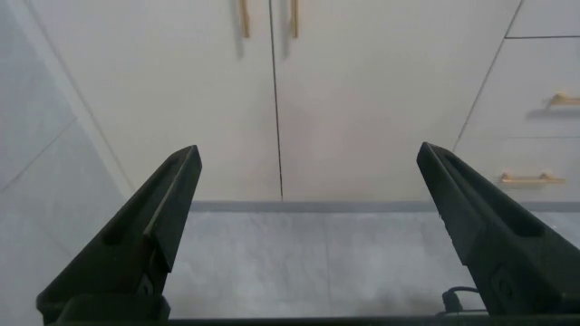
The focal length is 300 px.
<question>For this photo, is the spot at pixel (415,229) or the spot at pixel (555,39) closer to the camera?</question>
<answer>the spot at pixel (555,39)</answer>
<question>Tell me the distance from the viewpoint to the spot at pixel (326,258). [millimetres]</question>
<answer>845 millimeters</answer>
<question>Which one's nearer, the spot at pixel (91,198) or the spot at pixel (18,282)?</question>
<answer>the spot at pixel (18,282)</answer>
<question>Distance of the spot at pixel (455,141) from the lens (millimetres)?</question>
<answer>676 millimeters</answer>
<question>What's the length of the vector from the spot at pixel (18,282) to the spot at pixel (455,141) (millimetres)?</question>
<answer>918 millimeters</answer>
<question>What's the camera's distance to the spot at pixel (279,61) (millimetres)?</question>
<answer>553 millimeters</answer>
